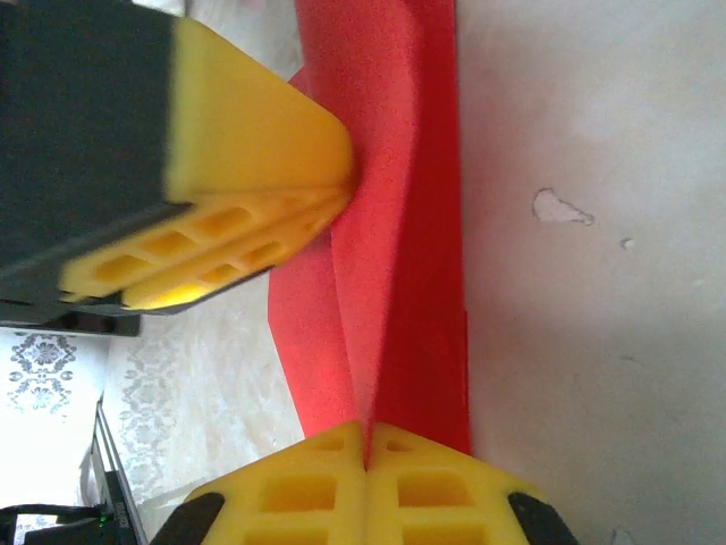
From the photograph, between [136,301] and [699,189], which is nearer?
[699,189]

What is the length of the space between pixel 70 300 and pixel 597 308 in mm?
97

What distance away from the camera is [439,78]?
0.323ft

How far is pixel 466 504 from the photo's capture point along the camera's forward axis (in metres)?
0.07

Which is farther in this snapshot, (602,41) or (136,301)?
(136,301)

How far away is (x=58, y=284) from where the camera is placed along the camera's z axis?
0.264ft

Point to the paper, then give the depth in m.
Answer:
(397,261), 0.098 m

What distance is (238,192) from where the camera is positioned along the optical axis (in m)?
0.08

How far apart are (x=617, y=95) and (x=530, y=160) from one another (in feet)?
0.06

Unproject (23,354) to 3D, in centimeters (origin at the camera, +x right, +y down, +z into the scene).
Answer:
(-43.9, 10.0, 57.0)

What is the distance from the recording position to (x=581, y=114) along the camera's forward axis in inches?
2.96

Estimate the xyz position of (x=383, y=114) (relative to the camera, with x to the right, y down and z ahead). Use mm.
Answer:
(5, -38, 103)

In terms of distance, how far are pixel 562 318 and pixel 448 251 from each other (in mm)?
28

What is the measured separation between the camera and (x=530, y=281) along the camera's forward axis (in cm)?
8.0

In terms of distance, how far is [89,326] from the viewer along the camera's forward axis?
123 millimetres

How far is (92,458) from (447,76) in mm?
645

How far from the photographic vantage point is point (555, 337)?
0.246 feet

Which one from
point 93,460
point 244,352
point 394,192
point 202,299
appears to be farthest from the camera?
point 93,460
